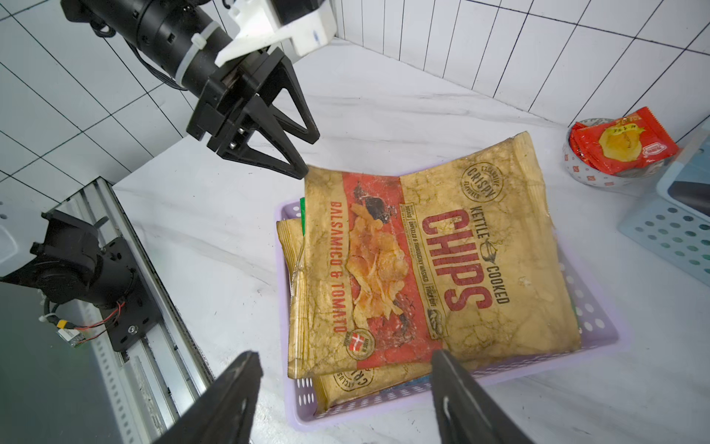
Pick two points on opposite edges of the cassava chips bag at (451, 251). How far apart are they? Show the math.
Real span ≈ 27.0 cm
Edge pixels: (296, 267), (554, 241)
Span in pixels = √((554 - 296)² + (267 - 241)²) = 259 px
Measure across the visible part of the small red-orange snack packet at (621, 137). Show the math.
Real span ≈ 7.3 cm
Edge pixels: (616, 119), (631, 168)
Span in pixels = √((631 - 616)² + (168 - 119)²) = 51 px
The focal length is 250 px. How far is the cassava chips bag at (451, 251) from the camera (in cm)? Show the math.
Distance = focal length · real span / span in pixels = 250 · 27.0 / 259 = 26.1 cm
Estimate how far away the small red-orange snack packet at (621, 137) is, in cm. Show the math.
Distance = focal length · real span / span in pixels = 250 · 7.3 / 51 = 35.8 cm
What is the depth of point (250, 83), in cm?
21.5
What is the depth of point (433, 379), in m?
0.09
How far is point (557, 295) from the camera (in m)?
0.25
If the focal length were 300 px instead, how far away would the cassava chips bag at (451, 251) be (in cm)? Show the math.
Distance = focal length · real span / span in pixels = 300 · 27.0 / 259 = 31.3 cm
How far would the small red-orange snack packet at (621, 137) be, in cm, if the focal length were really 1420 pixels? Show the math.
Distance = focal length · real span / span in pixels = 1420 · 7.3 / 51 = 203.3 cm
